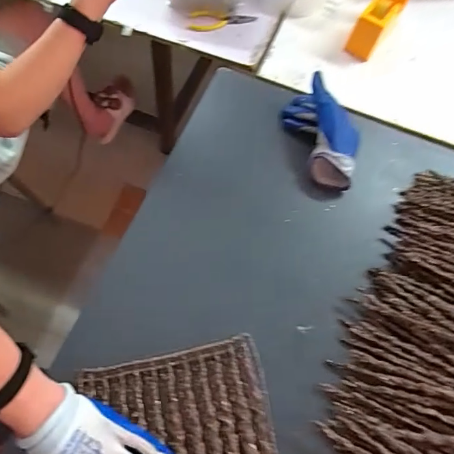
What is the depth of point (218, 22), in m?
0.789
